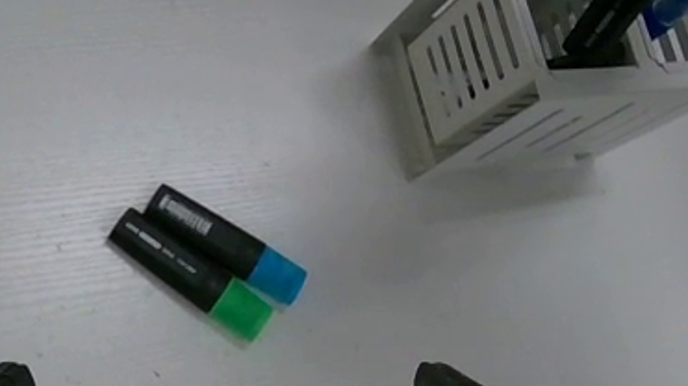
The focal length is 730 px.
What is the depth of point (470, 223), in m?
0.52
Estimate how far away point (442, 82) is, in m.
0.47
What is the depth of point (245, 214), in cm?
45.9
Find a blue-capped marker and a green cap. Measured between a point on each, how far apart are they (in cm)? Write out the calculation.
Blue-capped marker: pixel (184, 218), depth ≈ 42.8 cm
Green cap: pixel (238, 310), depth ≈ 42.7 cm
Offset in the image plane ≈ 6.3 cm
Depth offset = 42.8 − 42.7 = 0.1 cm
Total distance = √(offset in the image plane² + depth offset²) = √(6.3² + 0.1²) = 6.3 cm
